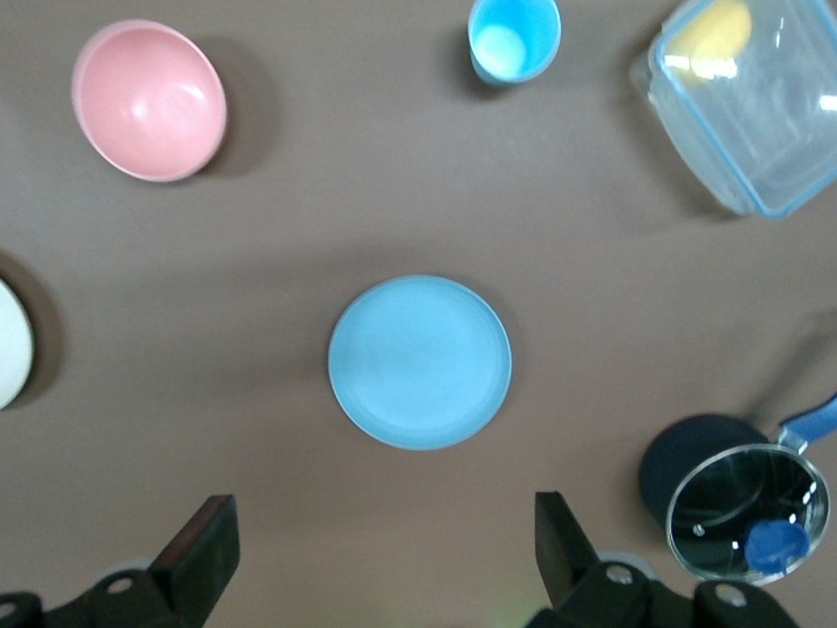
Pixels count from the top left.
What's the approach-axis offset to the light blue plate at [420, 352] from the fingertips?
410 millimeters.
My fingers vs the light blue plate: how far apart, left to right?
13 millimeters to the right.
